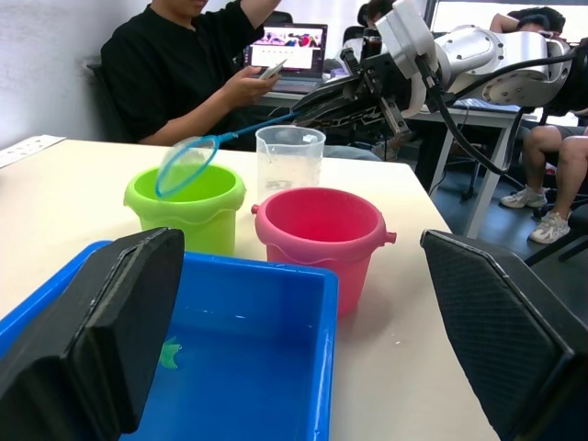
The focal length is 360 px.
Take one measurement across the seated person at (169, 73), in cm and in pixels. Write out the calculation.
Physical size ≈ 37.1 cm
Opposite edges: (102, 73), (258, 73)
Size in the image = 258 - 102 = 156 px
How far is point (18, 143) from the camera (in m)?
0.691
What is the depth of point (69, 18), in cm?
78.9
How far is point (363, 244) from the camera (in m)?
0.274
